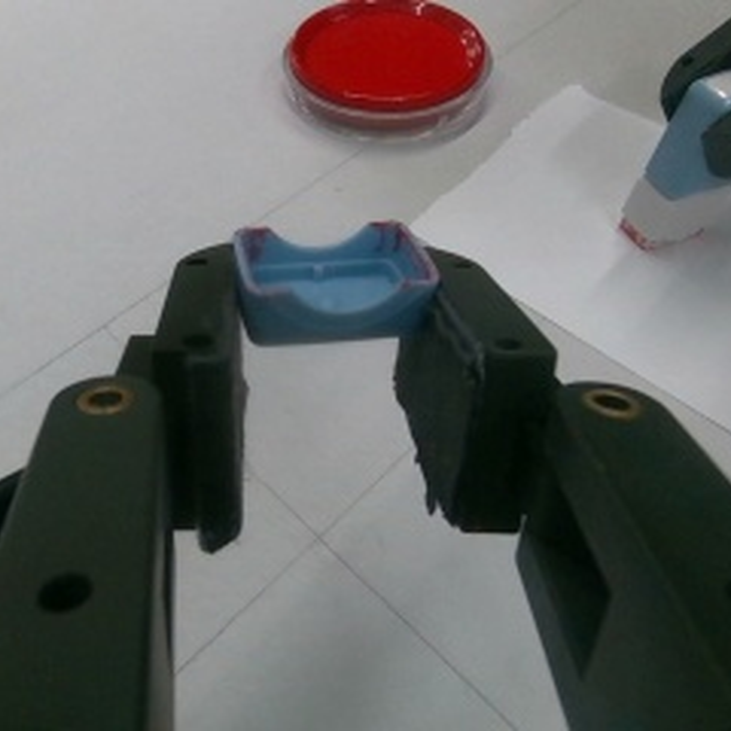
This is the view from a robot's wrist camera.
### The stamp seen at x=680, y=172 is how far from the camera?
about 184 mm

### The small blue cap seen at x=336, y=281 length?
about 31 mm

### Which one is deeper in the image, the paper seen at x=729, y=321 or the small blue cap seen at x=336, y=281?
the paper

